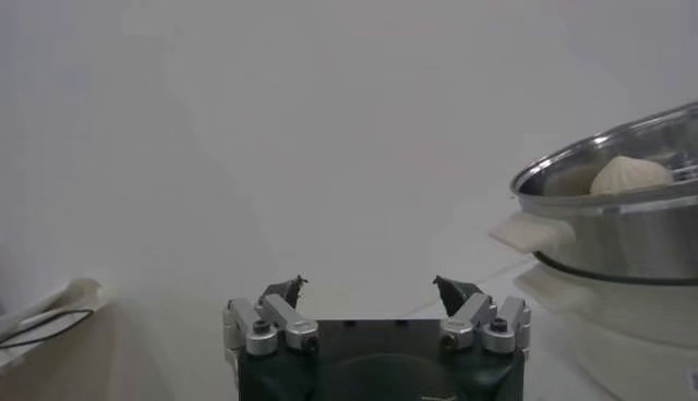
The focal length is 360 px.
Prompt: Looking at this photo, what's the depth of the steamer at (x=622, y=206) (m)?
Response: Roughly 0.260 meters.

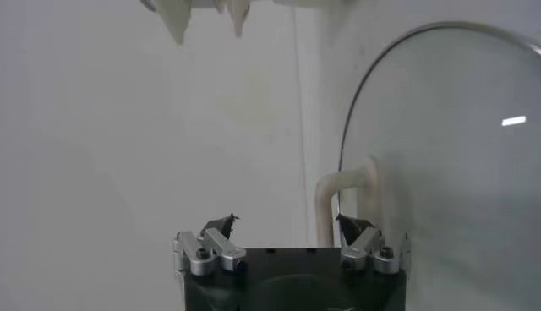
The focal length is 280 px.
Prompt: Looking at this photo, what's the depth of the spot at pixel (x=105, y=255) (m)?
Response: Roughly 0.505 meters.

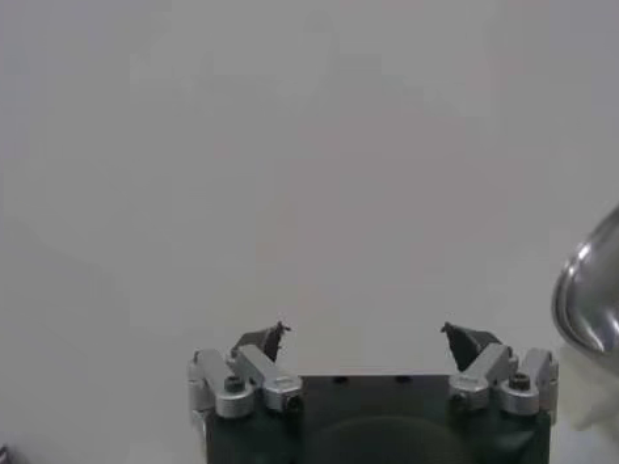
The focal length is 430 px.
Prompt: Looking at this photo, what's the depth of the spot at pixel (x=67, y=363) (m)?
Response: Roughly 0.736 meters.

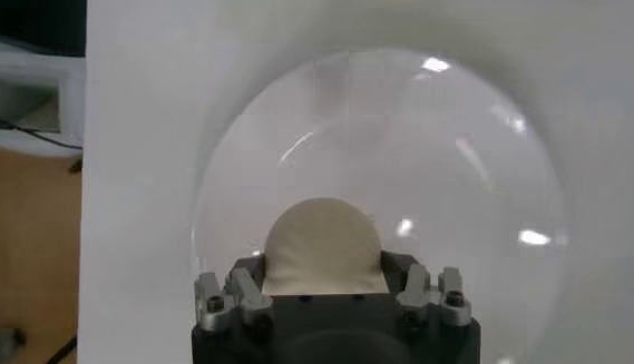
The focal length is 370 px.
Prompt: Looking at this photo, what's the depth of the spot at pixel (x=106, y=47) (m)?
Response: Roughly 0.312 meters.

